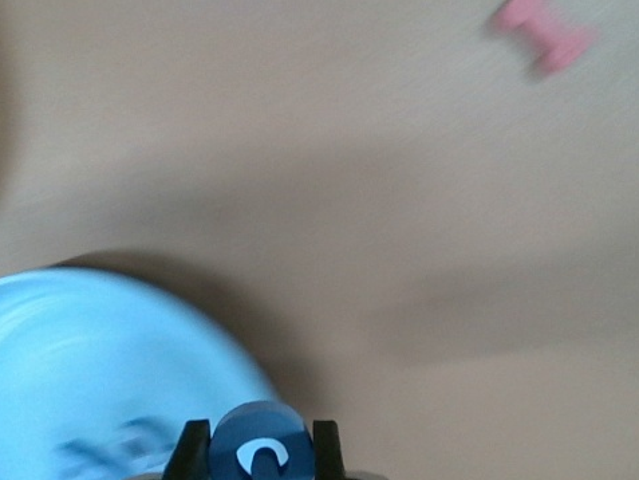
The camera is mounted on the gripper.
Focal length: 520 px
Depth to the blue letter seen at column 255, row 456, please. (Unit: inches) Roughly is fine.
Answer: From where the picture was taken, the blue letter seen at column 255, row 456 is about 5 inches away.
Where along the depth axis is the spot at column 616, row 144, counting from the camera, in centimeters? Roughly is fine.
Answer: The spot at column 616, row 144 lies at roughly 20 centimeters from the camera.
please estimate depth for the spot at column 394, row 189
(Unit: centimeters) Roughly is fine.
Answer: The depth of the spot at column 394, row 189 is 21 centimeters.
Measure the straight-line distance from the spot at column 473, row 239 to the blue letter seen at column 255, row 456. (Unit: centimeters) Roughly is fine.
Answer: The direct distance between the spot at column 473, row 239 and the blue letter seen at column 255, row 456 works out to 12 centimeters.
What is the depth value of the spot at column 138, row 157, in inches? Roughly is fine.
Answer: The distance between the lens and the spot at column 138, row 157 is 9 inches.
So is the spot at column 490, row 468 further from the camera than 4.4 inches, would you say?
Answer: Yes
